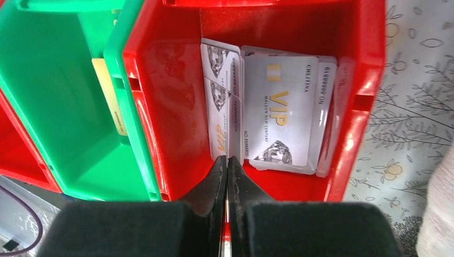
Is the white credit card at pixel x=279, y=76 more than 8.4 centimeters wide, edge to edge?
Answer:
no
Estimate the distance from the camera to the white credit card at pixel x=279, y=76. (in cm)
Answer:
approx. 15.2 centimeters
